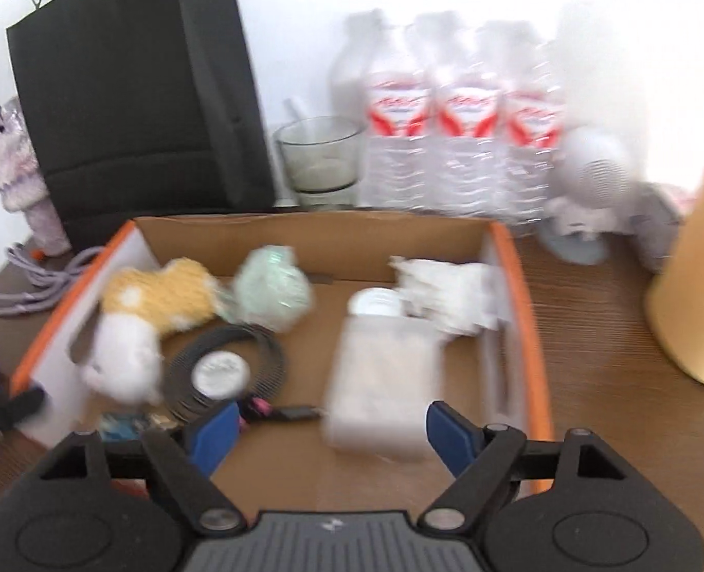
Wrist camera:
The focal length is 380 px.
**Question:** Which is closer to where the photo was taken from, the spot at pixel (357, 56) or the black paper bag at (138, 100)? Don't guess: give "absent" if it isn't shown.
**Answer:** the black paper bag at (138, 100)

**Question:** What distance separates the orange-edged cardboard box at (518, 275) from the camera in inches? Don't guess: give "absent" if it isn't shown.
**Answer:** around 9.6 inches

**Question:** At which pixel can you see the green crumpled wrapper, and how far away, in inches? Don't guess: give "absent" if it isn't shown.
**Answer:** (274, 288), 10.4 inches

